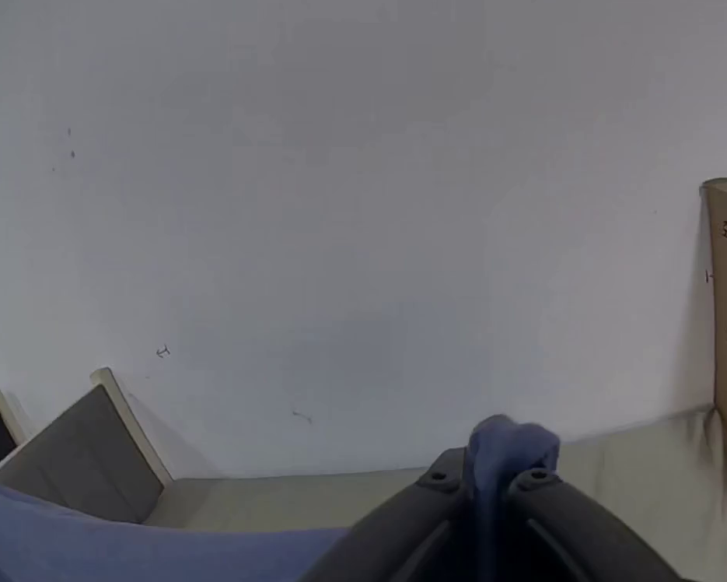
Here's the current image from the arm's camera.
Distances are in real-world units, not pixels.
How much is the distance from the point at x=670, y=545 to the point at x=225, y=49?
1195mm.
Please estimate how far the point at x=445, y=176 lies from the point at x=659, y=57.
442mm.
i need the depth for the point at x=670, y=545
504mm.
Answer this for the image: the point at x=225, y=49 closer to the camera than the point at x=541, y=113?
No.
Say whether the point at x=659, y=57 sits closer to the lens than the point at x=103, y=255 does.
Yes.
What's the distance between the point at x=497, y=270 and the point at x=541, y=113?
293mm.
